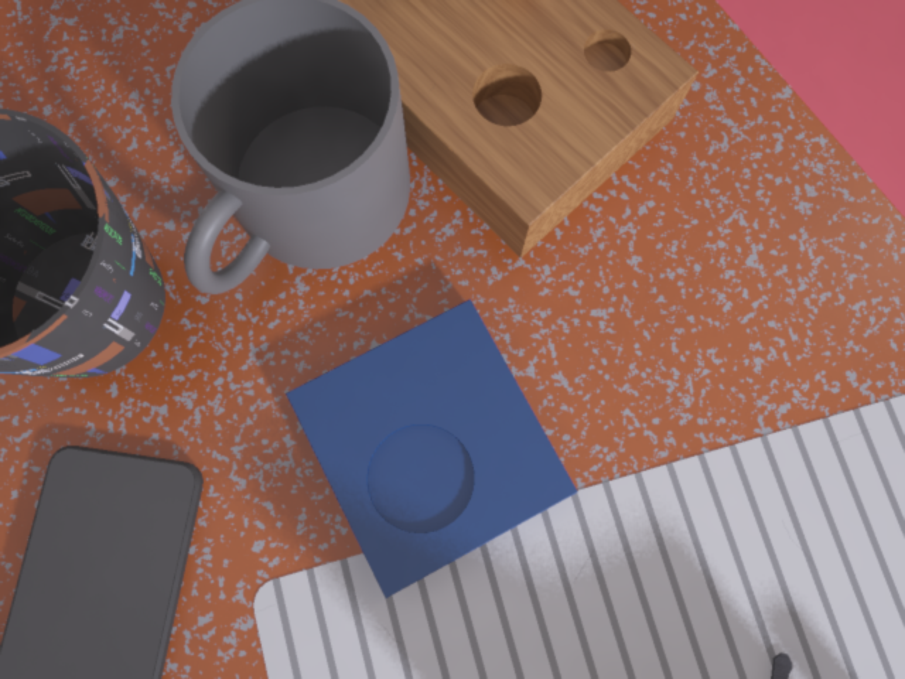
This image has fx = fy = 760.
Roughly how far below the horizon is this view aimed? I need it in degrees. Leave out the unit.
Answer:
77
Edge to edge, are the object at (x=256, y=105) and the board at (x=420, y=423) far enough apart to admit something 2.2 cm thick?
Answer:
Yes
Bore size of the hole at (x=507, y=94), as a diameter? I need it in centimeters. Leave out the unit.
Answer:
3.2
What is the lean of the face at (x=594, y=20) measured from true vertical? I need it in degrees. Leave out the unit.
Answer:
90
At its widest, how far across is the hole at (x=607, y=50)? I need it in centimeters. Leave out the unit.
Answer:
2.2
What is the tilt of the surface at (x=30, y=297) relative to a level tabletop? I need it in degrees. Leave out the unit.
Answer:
0
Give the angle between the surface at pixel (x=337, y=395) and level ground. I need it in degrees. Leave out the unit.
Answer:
0
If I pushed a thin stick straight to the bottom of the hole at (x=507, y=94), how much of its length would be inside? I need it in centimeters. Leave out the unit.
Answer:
2.7
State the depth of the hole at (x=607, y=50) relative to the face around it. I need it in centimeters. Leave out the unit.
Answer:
1.0
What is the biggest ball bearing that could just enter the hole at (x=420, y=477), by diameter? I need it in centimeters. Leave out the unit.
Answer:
4.8
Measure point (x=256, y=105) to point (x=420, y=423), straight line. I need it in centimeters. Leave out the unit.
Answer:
17.3
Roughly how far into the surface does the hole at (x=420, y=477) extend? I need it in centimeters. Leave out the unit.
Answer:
0.3
